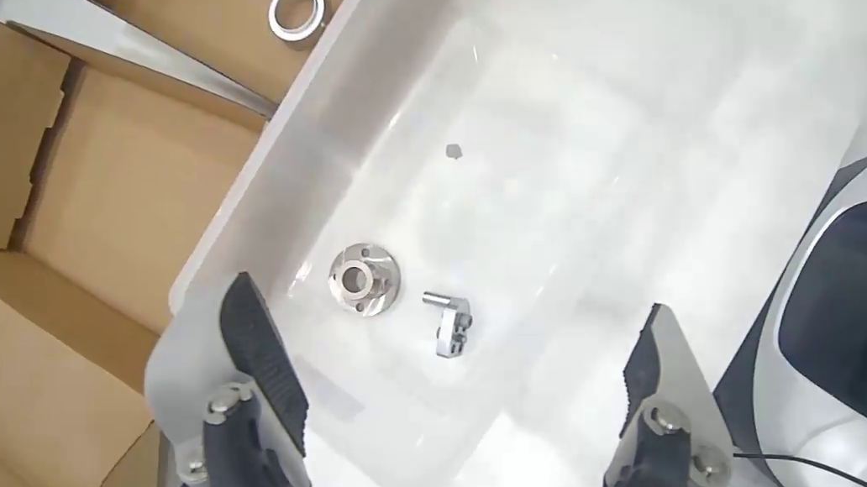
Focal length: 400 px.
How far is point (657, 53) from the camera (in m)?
0.267
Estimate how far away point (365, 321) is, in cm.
31.6
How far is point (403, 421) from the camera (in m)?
0.316
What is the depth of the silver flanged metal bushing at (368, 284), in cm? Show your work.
Real span ≈ 5.4 cm
Edge pixels: (343, 250), (386, 308)
Apparent span = √((386 - 343)² + (308 - 250)²) = 72 px
Distance from the camera = focal length · real span / apparent span = 400 · 5.4 / 72 = 30.0 cm
